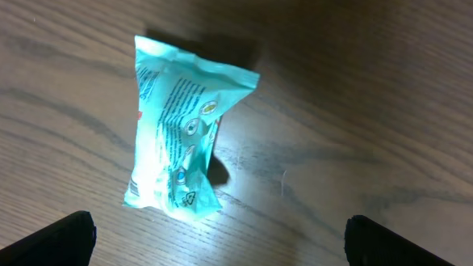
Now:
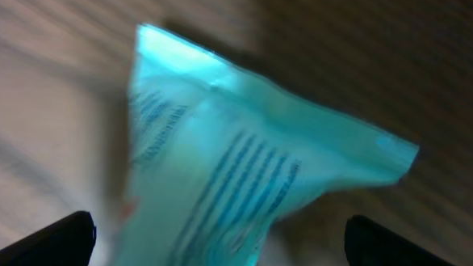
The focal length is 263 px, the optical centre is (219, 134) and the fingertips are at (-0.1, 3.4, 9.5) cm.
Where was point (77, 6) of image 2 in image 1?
[101, 30]
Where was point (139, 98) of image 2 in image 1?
[139, 71]
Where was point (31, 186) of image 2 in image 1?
[94, 128]
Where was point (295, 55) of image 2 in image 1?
[216, 38]
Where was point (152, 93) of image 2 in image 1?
[144, 68]
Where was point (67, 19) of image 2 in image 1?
[98, 37]
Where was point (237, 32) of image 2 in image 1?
[184, 31]
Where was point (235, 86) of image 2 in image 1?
[180, 59]
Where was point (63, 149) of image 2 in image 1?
[107, 107]
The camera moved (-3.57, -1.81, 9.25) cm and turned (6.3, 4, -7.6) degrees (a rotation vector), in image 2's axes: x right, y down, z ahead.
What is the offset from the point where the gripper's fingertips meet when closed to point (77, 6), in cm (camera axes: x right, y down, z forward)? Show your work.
In image 1: (101, 30)
Lens distortion: small
Without the rotation = (101, 30) rotated by (-6.3, -4, 7.6) degrees = (97, 44)
Parallax in y = 44 - 6 = 38 px
Pixels from centre = 44 - 134 = -90 px
Depth = (focal length × move down - pixels from centre × move ahead) / parallax = (263 × (-1.81) - (-90) × 9.25) / 38 = (-476.03 - (-832.5)) / 38 = 356.47 / 38 = 9.4 cm
Right of the camera = (x - centre x) × depth / focal length = (77 - 219) × 9.4 / 263 = -5.1 cm
Down from the camera = (y - centre y) × depth / focal length = (6 - 134) × 9.4 / 263 = -4.6 cm
From the fingertips = (right, down, depth) - fingertips = (-5.1, -4.6, 9.4) - (-0.1, 3.4, 9.5) = (-5.0, -8.0, -0.1) cm
Is that point where the fingertips would close? no
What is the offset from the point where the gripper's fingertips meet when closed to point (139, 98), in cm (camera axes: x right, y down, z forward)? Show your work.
In image 1: (139, 71)
Lens distortion: small, but the shift is too small to rely on once the turn is undone
Estimated depth ≈ 9.7 cm
Right of the camera = (x - centre x) × depth / focal length = (139 - 219) × 9.7 / 263 = -3.0 cm
Down from the camera = (y - centre y) × depth / focal length = (98 - 134) × 9.7 / 263 = -1.3 cm
From the fingertips = (right, down, depth) - fingertips = (-3.0, -1.3, 9.7) - (-0.1, 3.4, 9.5) = (-2.9, -4.7, 0.2) cm
Is that point where the fingertips would close? no
